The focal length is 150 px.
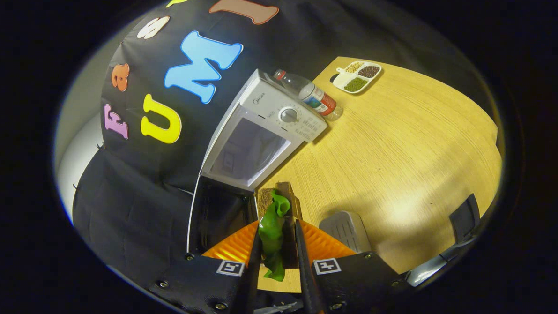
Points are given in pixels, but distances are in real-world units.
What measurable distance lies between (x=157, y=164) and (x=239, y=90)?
0.841 metres

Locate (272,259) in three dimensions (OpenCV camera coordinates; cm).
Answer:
(-0.5, 9.3, 9.6)

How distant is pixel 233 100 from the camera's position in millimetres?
578

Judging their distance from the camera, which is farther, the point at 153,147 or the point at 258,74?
the point at 153,147

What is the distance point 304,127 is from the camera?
373mm

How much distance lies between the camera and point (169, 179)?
968mm

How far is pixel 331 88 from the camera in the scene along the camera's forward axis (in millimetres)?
463

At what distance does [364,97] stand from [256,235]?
42.6 centimetres

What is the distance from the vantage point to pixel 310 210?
0.343 metres

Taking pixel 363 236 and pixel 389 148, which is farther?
pixel 389 148

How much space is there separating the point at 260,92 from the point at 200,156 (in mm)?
757

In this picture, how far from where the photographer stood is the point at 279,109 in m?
0.326

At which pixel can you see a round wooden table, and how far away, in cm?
(397,146), 23.6 cm

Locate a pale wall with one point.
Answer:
(76, 146)

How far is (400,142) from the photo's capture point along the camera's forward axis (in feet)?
0.762

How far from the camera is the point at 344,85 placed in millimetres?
405

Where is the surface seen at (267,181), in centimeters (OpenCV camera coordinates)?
(-4.0, 10.0, 53.7)

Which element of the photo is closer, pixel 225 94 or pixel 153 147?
pixel 225 94

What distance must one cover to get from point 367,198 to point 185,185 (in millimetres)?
1221
